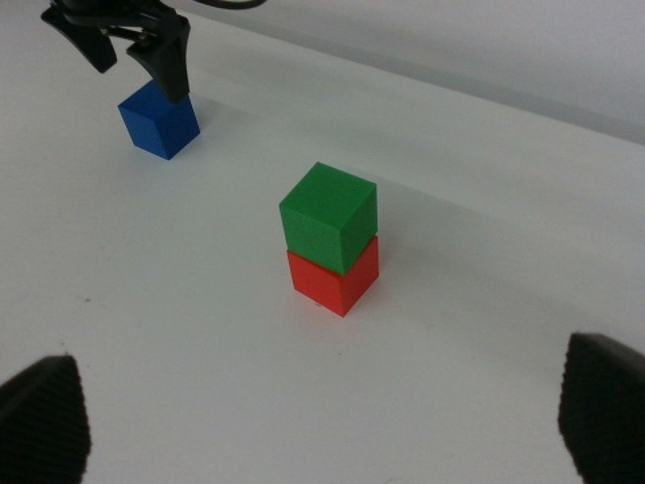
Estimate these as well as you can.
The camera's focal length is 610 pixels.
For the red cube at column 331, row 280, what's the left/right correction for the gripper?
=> Right: 0.6 inches
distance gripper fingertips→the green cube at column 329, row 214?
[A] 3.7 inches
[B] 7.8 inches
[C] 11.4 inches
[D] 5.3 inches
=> C
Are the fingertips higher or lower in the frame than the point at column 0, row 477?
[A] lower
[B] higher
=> B
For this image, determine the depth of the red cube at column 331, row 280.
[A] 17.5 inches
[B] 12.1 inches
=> A
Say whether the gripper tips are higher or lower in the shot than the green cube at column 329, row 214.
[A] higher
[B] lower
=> B
